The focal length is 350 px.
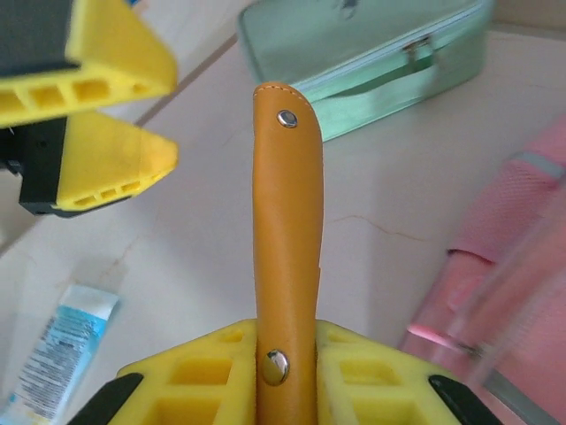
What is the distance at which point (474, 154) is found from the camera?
337 millimetres

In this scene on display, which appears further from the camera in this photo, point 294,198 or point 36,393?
point 36,393

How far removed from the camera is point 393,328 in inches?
10.96

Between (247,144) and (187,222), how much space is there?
5.06 inches

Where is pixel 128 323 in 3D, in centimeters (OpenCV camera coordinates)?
(-16.3, 12.1, 37.2)

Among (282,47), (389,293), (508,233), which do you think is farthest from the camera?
(282,47)

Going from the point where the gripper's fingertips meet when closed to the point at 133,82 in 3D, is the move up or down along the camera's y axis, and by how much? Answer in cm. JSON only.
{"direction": "up", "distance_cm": 7.4}

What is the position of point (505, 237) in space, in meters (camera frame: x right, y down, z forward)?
(0.156, 0.018, 0.238)

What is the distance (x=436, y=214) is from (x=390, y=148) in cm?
9.5

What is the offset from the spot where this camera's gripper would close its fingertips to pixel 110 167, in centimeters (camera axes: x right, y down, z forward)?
(-8.9, -5.7, 8.4)

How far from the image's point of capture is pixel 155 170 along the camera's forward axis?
0.602 feet

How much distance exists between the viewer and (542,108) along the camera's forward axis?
0.338 metres

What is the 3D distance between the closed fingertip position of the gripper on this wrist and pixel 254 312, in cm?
24.5

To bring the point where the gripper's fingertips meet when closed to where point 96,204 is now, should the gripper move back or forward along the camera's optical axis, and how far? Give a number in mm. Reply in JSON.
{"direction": "forward", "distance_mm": 86}

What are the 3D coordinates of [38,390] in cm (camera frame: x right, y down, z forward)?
(-24.7, 18.3, 35.0)

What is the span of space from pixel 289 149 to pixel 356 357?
5.3cm

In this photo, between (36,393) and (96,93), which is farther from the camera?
(36,393)

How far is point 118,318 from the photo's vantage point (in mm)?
380

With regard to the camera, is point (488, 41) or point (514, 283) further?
point (488, 41)

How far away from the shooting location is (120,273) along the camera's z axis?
0.415 metres

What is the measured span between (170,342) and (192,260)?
0.288 feet

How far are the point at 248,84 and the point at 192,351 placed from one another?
51.3 cm

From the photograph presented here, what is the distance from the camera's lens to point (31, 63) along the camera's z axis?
8.7 centimetres

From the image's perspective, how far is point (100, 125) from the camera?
18.3 cm

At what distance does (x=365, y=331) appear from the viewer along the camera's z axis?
0.284 m

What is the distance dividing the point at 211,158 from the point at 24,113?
0.373 m

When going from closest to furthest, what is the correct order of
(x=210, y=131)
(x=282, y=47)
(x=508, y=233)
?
(x=508, y=233) < (x=282, y=47) < (x=210, y=131)
